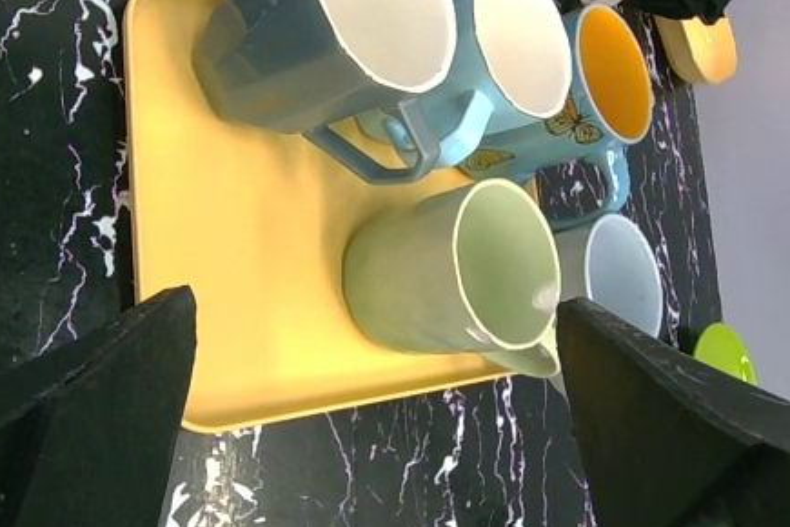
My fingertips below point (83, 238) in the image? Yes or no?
Yes.

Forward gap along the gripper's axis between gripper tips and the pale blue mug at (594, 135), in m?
0.220 m from the fingertips.

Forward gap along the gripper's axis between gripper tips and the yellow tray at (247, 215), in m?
0.153 m from the fingertips.

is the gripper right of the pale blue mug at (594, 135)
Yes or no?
No.

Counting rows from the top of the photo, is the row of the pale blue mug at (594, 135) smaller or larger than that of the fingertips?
The row number is smaller for the pale blue mug at (594, 135).

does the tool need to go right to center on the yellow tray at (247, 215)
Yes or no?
No.

